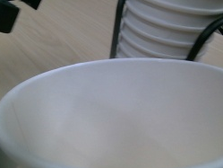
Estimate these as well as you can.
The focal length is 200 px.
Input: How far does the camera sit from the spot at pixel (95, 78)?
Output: approximately 0.119 meters
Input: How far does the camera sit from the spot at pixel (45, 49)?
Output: approximately 0.318 meters
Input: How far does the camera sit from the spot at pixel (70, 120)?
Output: approximately 0.108 meters
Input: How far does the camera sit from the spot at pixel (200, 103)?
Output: approximately 0.097 meters
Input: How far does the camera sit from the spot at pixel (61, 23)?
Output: approximately 0.399 meters
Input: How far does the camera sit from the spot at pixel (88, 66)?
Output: approximately 0.117 meters
